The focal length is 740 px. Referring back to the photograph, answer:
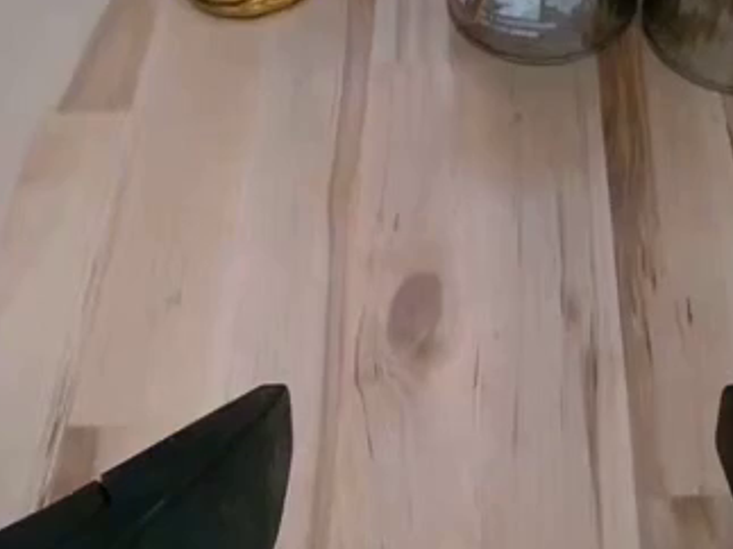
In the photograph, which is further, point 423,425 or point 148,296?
point 148,296

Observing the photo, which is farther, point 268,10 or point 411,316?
point 268,10

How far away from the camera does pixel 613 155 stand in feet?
0.833

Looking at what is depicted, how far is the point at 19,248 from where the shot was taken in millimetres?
283

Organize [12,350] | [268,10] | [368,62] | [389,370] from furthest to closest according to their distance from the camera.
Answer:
[268,10] > [368,62] > [12,350] > [389,370]

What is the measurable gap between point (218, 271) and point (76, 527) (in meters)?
0.199

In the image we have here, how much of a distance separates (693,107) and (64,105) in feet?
0.811

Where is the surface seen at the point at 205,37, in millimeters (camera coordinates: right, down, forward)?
(-66, -99, 317)

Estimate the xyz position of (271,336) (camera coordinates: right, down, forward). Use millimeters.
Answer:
(-30, 21, 246)

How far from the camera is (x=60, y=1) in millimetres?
343

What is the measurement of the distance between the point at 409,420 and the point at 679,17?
0.168 metres

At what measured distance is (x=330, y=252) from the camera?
25.7 centimetres

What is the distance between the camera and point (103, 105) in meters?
0.309

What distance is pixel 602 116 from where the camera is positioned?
26.2cm

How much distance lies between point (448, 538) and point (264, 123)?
169 mm

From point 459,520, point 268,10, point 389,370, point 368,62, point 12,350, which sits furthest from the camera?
point 268,10

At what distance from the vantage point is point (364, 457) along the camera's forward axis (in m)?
0.222

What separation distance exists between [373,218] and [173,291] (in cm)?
7.3

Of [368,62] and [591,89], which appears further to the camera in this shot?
[368,62]

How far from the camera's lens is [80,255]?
0.276 m

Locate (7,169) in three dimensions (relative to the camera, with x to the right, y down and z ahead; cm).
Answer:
(-13.8, -4.1, 30.1)

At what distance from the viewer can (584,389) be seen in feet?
0.714

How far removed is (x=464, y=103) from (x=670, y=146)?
78 millimetres
